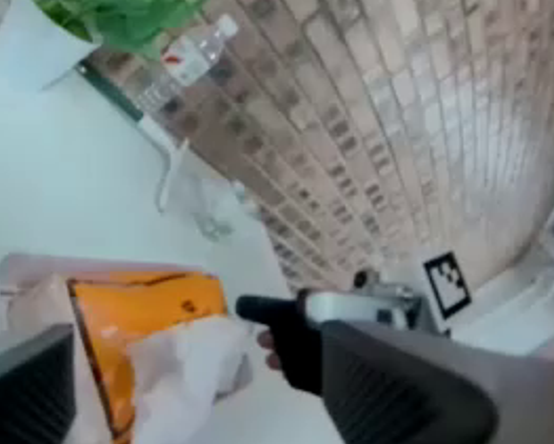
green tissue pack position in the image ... Not found
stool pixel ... No stool in this image
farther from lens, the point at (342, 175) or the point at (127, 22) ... The point at (342, 175)
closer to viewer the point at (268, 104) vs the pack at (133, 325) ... The pack at (133, 325)
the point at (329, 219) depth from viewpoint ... 0.99 metres
